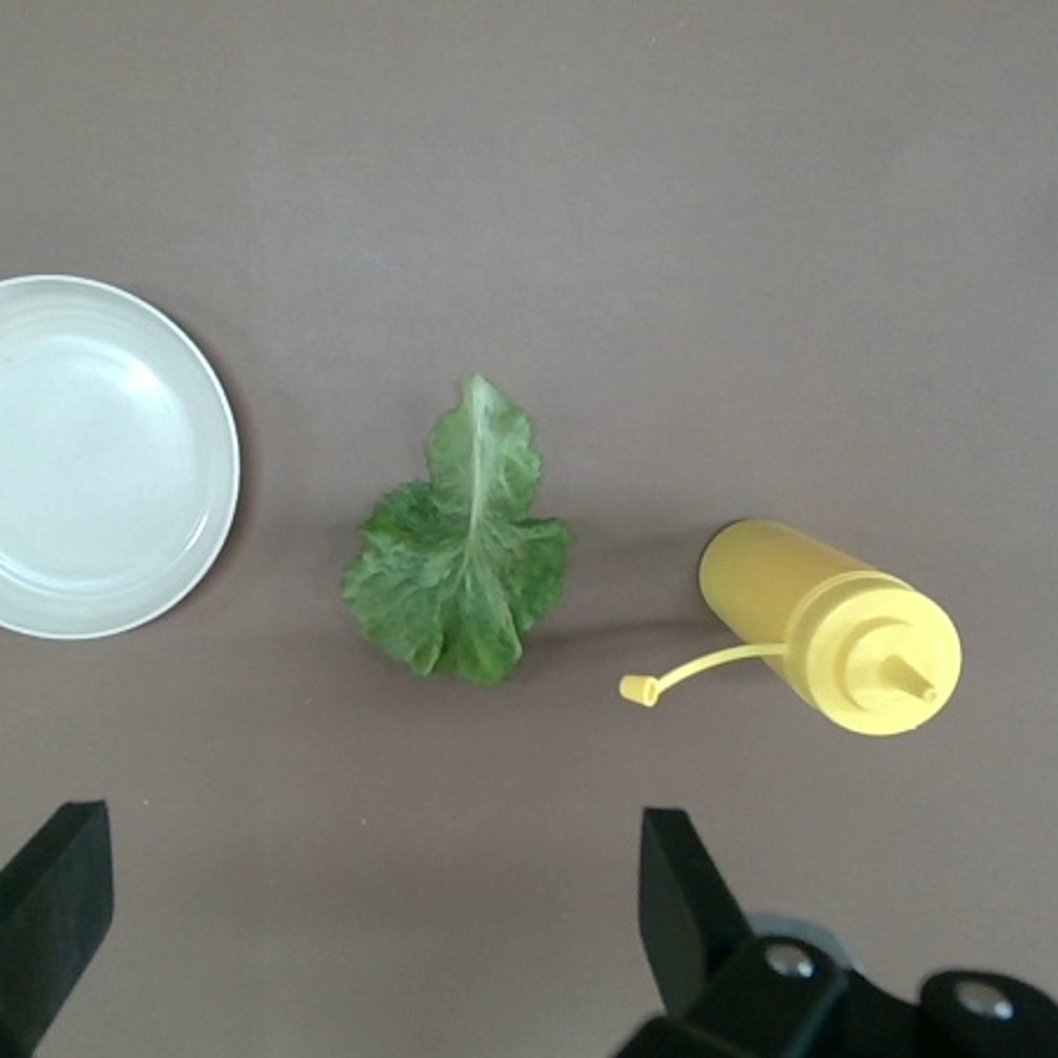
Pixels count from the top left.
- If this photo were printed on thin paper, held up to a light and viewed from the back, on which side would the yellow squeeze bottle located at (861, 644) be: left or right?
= left
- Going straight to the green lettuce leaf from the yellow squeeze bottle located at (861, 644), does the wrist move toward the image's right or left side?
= left
